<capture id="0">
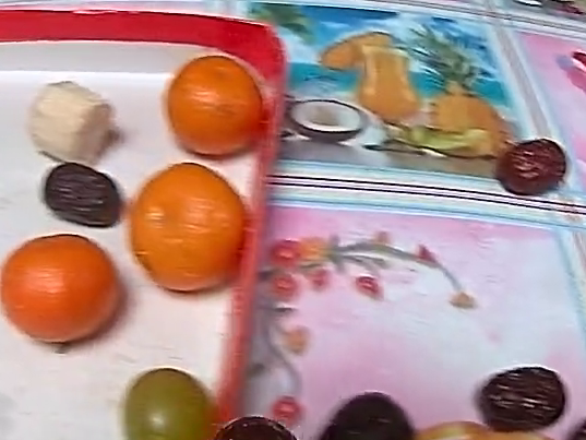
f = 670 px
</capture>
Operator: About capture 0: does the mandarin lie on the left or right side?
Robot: left
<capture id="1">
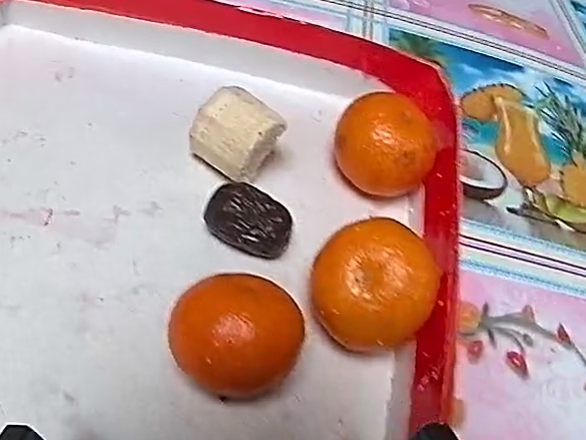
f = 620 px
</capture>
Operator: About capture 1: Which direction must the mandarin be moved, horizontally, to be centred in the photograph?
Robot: left
